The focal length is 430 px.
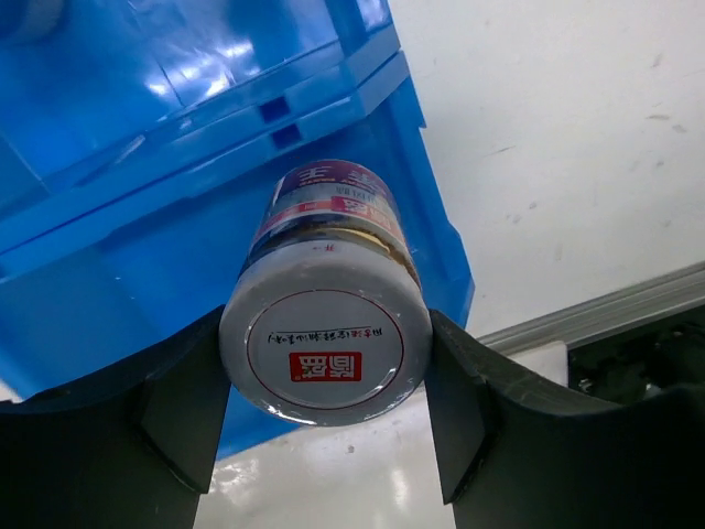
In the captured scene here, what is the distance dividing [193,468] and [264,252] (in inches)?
2.33

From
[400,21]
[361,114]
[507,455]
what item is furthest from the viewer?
[400,21]

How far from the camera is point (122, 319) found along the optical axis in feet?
0.954

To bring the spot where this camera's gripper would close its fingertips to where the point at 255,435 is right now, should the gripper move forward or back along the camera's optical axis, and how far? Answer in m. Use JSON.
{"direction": "forward", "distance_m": 0.091}

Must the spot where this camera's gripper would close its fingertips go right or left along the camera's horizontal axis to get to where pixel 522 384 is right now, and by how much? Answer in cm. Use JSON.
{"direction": "right", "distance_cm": 3.9}

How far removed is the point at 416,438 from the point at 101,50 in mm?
395

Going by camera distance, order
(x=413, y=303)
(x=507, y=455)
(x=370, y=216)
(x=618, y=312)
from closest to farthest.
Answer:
(x=507, y=455) < (x=413, y=303) < (x=370, y=216) < (x=618, y=312)

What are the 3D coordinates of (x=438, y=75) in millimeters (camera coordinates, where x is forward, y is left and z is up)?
(271, -60, 122)

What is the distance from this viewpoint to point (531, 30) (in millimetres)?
266

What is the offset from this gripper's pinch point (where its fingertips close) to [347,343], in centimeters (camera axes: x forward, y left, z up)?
(-2.8, -0.6, -0.4)

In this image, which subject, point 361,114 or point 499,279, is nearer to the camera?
point 361,114

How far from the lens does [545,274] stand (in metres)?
0.353

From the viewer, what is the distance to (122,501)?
0.075 meters

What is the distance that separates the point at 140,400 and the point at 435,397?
0.078 m

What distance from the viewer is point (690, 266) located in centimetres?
37.1

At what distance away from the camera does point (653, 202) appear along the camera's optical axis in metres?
0.335

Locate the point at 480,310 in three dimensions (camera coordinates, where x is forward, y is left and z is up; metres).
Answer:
(0.361, -0.114, -0.035)

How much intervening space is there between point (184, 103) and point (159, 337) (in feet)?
0.566

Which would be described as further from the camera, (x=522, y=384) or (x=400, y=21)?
(x=400, y=21)

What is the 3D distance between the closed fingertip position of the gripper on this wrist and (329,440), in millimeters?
292

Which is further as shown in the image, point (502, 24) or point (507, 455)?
point (502, 24)

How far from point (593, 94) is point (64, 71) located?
32.9 centimetres

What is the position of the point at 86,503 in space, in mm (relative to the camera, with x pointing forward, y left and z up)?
(67, 40, -37)

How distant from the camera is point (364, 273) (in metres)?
0.115

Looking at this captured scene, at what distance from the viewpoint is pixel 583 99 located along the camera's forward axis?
0.953 ft

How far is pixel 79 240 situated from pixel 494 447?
0.172m

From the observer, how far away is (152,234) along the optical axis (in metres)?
0.290
